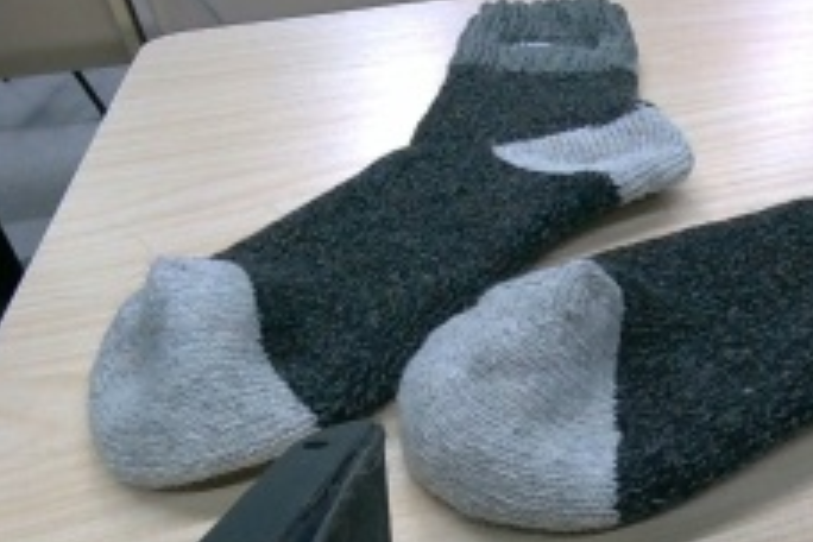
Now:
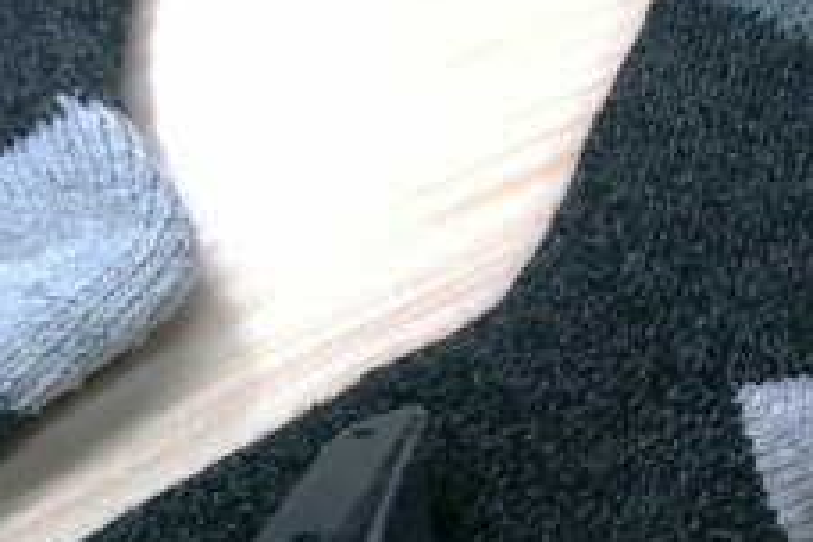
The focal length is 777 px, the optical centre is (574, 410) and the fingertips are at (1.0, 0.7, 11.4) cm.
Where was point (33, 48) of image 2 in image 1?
[609, 97]
